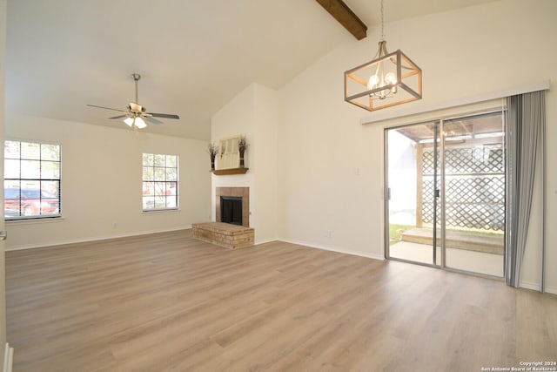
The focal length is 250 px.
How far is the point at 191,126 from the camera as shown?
22.9ft

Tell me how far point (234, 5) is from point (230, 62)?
1.15 meters

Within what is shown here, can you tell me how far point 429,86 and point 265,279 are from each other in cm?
369

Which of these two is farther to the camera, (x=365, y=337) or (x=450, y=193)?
(x=450, y=193)

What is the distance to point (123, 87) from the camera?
483 cm

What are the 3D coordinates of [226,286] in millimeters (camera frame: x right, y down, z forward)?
(-651, 1258, 3188)

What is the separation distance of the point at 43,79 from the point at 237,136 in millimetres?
3469

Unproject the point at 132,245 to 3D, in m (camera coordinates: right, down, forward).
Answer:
(-3.15, 1.28, 5.48)

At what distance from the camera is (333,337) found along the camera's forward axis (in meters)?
2.09

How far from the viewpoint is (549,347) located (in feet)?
6.48

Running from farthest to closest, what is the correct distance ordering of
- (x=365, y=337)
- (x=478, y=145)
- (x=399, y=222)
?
(x=399, y=222), (x=478, y=145), (x=365, y=337)

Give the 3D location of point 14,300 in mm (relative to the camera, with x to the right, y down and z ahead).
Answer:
(-2952, 1274, 2834)

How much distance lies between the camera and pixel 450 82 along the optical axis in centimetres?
363

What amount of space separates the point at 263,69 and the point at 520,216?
4730mm

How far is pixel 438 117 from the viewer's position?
3766 millimetres

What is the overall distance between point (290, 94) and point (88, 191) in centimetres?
523

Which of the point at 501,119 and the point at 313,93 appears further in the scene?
the point at 313,93

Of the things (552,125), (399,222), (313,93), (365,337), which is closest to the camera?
(365,337)

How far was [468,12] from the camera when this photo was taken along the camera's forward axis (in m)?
3.48

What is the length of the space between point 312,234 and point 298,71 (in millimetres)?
3492

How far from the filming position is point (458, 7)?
3545mm

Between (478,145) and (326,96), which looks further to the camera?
(326,96)

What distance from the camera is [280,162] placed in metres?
5.94
